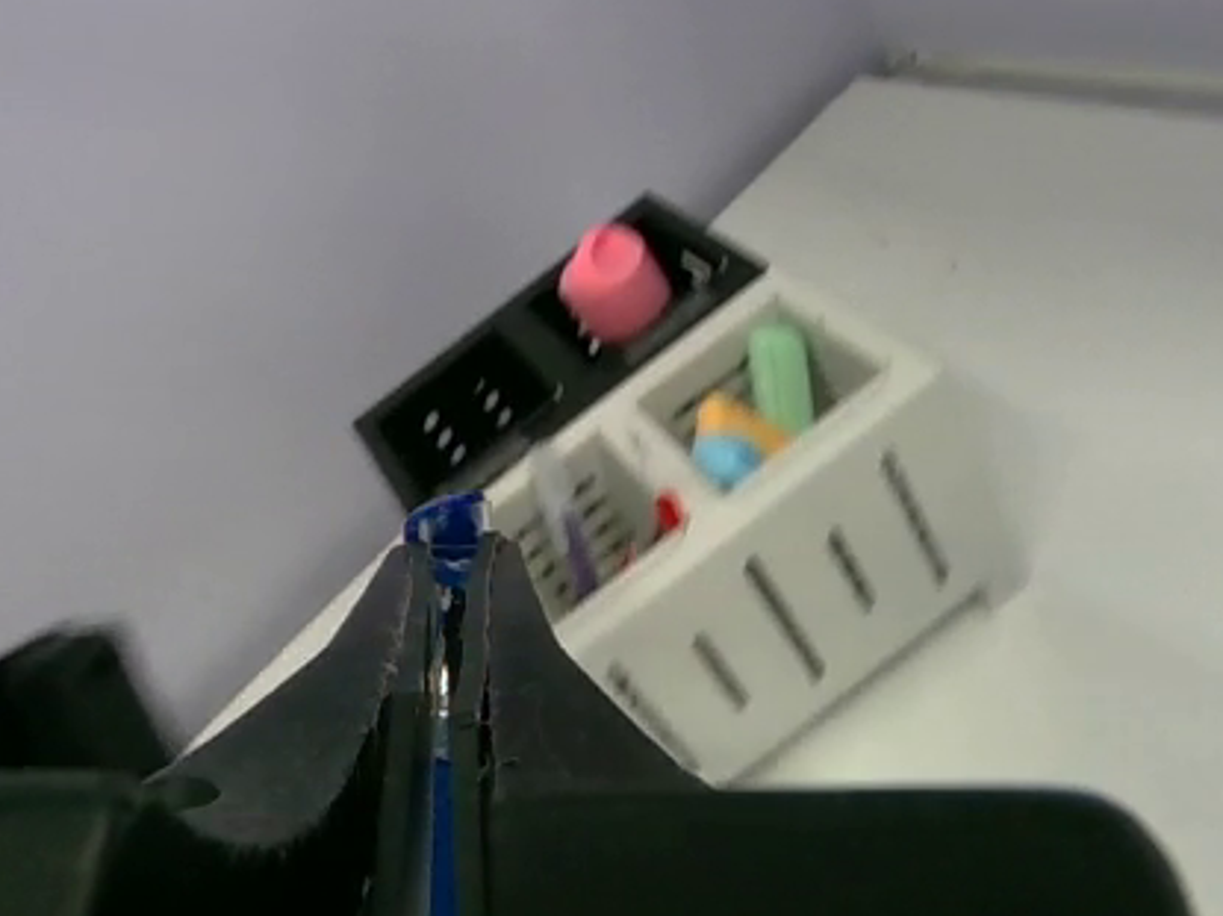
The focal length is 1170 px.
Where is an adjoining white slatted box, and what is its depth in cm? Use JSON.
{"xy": [726, 631], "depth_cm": 42.1}
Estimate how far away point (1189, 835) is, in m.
0.382
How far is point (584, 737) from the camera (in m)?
0.085
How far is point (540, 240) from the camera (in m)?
0.724
